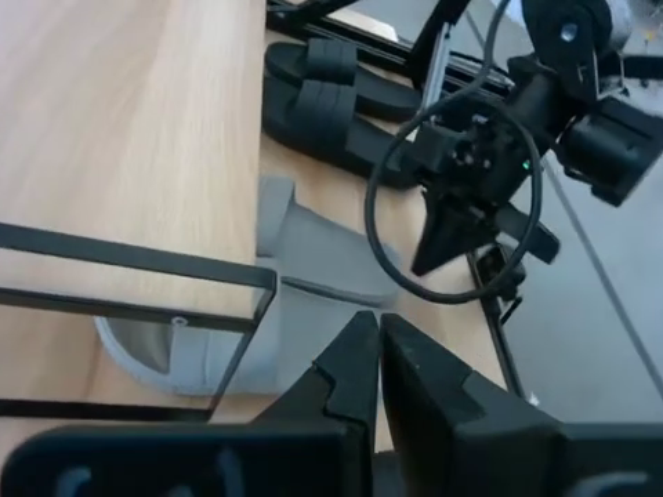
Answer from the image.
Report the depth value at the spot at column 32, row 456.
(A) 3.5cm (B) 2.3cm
(A) 3.5cm
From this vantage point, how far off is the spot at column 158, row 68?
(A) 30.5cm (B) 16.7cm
(A) 30.5cm
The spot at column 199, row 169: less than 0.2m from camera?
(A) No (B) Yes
(A) No
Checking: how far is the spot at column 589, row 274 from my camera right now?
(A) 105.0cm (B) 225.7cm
(B) 225.7cm
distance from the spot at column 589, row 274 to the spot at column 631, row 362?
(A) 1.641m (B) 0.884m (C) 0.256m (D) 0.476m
(D) 0.476m
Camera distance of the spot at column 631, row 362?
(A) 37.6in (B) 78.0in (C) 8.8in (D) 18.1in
(B) 78.0in
